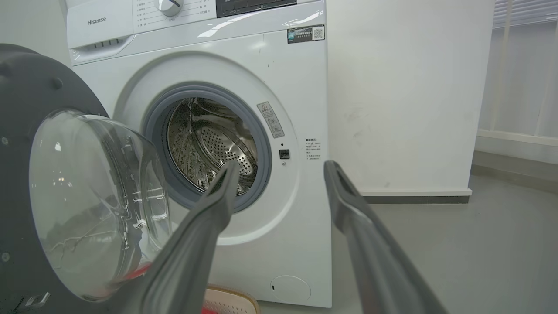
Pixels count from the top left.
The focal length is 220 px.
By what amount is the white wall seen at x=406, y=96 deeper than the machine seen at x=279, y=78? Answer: 19.1 inches
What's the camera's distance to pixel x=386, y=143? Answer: 38.5 inches
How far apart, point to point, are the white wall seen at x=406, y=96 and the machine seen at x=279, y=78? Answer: 28.8 inches
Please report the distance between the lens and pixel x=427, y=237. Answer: 32.7 inches
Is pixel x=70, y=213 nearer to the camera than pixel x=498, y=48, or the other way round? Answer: Pixel x=70, y=213
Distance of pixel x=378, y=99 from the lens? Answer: 36.4 inches
